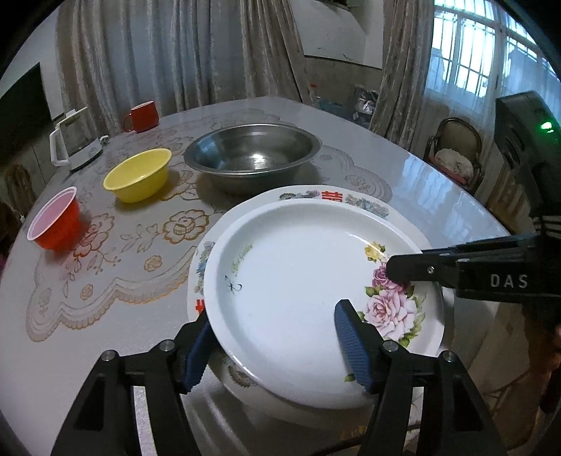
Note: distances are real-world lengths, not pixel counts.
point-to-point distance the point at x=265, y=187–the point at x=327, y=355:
0.189 m.
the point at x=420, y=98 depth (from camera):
1.454 m.
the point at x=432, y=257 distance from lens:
0.110 m.
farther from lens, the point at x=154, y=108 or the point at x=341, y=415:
The point at x=154, y=108.
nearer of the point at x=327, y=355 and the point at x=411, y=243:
The point at x=327, y=355.
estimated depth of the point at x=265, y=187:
0.241 m.
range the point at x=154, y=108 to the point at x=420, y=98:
2.323 m.
